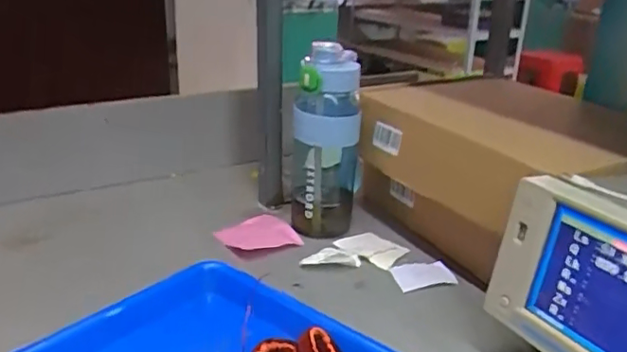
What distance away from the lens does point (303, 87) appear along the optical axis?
0.63 metres

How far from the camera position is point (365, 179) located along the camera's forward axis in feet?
2.58

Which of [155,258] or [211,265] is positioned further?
[155,258]

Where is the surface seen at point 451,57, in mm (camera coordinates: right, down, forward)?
(653, -564, 2714)

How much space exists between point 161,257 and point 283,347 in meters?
0.32

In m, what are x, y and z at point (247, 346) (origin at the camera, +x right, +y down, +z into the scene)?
(-0.060, 0.155, 0.520)

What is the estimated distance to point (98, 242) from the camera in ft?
2.39

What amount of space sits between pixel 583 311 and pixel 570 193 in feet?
0.29

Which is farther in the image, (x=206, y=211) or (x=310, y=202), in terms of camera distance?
(x=206, y=211)

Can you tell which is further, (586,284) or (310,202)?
(310,202)

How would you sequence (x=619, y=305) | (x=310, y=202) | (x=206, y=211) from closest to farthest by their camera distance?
(x=619, y=305), (x=310, y=202), (x=206, y=211)

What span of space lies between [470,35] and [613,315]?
2.41 meters

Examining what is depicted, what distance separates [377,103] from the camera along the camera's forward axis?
26.81 inches

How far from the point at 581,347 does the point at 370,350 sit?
0.16 metres

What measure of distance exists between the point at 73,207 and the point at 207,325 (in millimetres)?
319

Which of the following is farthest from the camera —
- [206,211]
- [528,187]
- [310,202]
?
[206,211]

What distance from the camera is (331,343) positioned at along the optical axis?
0.48 m

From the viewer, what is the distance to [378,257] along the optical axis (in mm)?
656

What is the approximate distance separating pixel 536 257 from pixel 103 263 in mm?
528

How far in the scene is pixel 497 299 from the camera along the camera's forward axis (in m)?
0.47

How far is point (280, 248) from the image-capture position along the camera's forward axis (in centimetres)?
66.2

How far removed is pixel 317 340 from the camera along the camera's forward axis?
0.47 metres

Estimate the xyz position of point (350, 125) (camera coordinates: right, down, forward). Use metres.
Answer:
(0.042, -0.057, 0.649)
